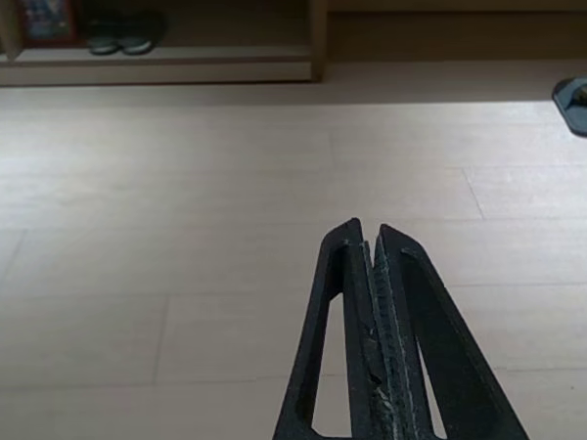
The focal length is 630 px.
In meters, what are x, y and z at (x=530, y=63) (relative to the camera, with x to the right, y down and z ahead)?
(0.696, -0.459, 1.852)

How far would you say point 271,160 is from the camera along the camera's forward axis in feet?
4.726

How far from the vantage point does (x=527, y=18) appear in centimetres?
214.4

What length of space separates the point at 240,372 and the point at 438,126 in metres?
0.881

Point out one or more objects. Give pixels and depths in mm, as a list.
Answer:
- shoe shelf (16,63): 1718 mm

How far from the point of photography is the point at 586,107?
160.6 centimetres

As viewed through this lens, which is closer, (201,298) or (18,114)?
(201,298)

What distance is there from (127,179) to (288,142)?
14.80 inches

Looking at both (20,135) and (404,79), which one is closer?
(20,135)

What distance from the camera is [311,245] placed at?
45.26 inches

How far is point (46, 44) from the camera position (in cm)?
179.1

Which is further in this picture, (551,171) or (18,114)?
(18,114)

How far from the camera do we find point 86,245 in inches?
47.45

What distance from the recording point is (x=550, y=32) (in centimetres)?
204.3

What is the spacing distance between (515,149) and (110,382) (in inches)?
40.92

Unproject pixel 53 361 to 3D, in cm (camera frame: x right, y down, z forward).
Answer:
(-36.9, 21.8, 97.4)

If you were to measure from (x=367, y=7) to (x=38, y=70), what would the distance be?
107.3cm

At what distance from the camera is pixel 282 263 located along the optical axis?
1.154 meters
